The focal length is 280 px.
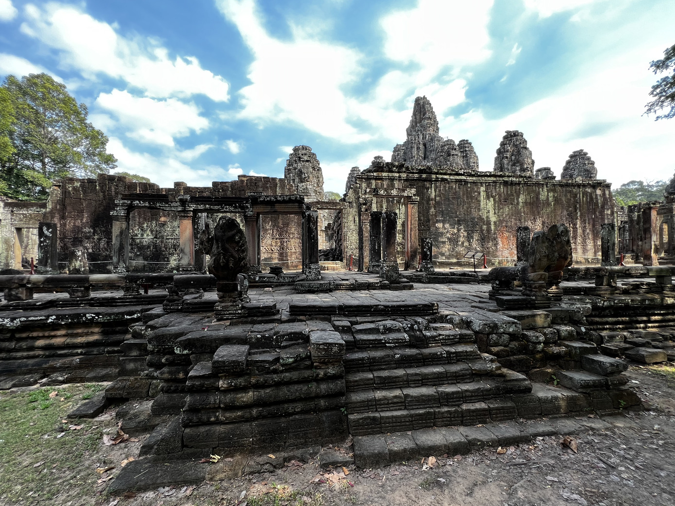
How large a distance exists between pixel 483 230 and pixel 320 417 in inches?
639

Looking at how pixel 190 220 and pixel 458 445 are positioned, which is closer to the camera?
pixel 458 445

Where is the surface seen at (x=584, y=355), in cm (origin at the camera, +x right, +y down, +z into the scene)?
(340, 142, 368)

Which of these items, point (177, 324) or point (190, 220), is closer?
point (177, 324)

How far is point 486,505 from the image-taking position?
1.98m

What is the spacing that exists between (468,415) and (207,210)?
1030 centimetres

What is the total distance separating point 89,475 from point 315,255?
297 inches

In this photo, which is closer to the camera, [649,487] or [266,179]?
[649,487]

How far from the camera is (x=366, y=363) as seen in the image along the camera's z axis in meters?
3.25

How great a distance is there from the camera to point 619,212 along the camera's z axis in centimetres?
1999

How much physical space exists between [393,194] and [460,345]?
9566 millimetres

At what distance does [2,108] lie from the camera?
1857 cm

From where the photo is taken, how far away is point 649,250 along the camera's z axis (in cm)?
1274

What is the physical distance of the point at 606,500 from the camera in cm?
197

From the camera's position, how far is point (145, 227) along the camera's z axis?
15243mm

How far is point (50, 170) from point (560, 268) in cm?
3210

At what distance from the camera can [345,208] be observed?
554 inches

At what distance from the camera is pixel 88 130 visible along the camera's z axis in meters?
24.1

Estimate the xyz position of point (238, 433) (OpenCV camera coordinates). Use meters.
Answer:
(-0.93, 1.72, 2.63)

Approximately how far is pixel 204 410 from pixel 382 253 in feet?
27.9

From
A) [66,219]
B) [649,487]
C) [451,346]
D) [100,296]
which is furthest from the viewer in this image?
[66,219]

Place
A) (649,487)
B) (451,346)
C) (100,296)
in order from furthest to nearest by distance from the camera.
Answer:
(100,296) → (451,346) → (649,487)

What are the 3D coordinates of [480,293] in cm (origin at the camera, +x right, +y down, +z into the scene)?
(333, 95, 632)
